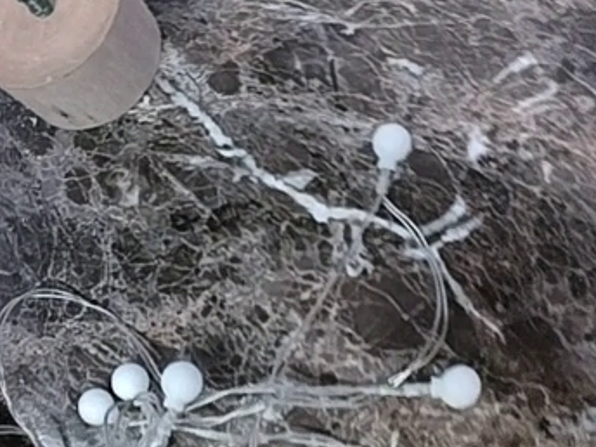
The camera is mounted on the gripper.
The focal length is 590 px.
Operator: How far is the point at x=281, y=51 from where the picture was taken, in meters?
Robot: Roughly 0.261 meters.
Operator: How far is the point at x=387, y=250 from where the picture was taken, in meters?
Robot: Roughly 0.233 meters.
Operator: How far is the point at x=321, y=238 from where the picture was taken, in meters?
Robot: Roughly 0.238 meters.
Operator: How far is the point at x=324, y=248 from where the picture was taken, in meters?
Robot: Roughly 0.237 meters.
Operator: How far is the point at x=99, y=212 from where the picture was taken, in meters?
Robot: Roughly 0.257 meters.
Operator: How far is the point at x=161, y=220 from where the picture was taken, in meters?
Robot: Roughly 0.251 meters.
